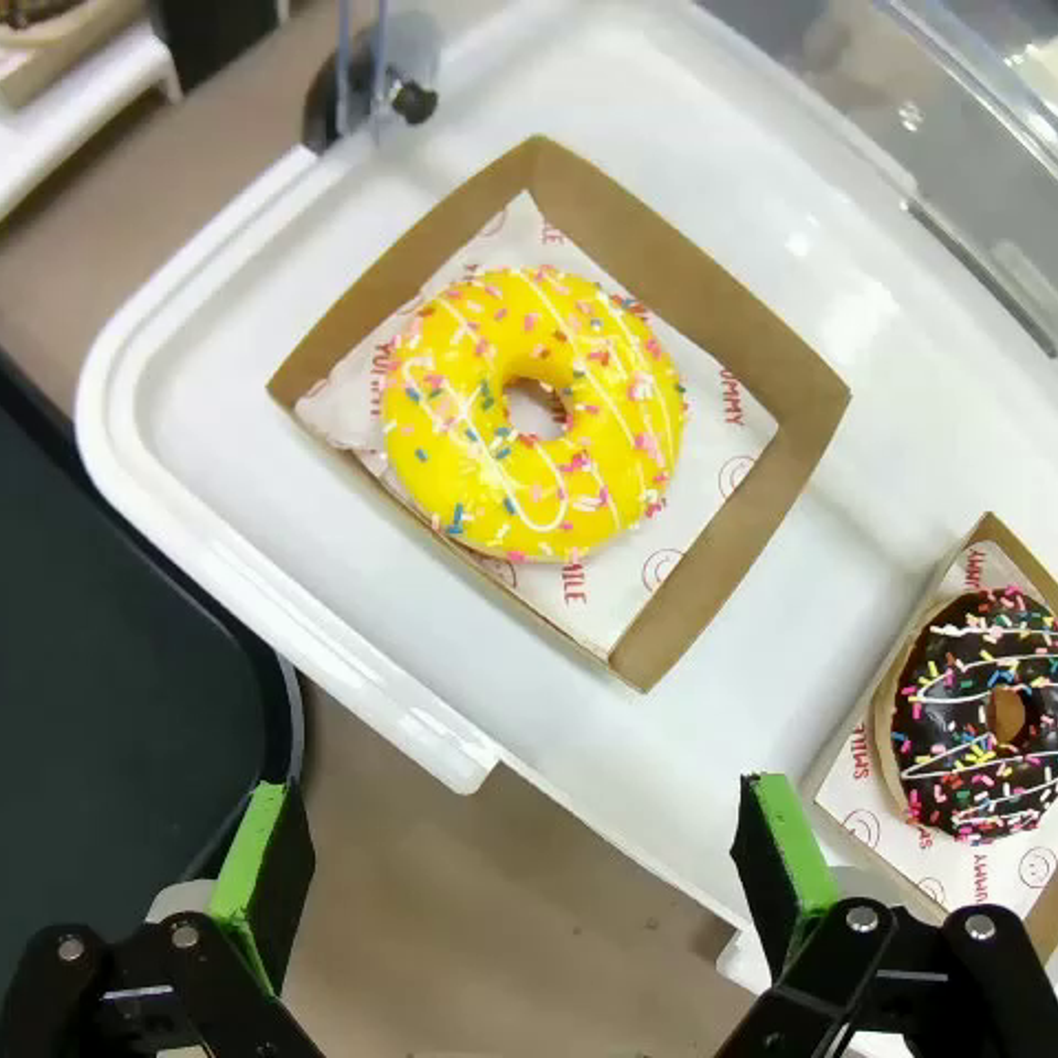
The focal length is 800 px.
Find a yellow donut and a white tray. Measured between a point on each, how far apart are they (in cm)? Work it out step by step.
Yellow donut: at (512, 494), depth ≈ 22.1 cm
White tray: at (644, 87), depth ≈ 30.2 cm
Offset across the image ≈ 18.8 cm
Depth offset = 30.2 − 22.1 = 8.1 cm
Straight-line distance = √(offset across the image² + depth offset²) = √(18.8² + 8.1²) = 20.5 cm
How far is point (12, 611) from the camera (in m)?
0.215
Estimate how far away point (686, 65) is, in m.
0.308
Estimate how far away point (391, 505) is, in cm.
22.7
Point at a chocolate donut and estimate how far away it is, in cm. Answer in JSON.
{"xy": [992, 704], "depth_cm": 24.5}
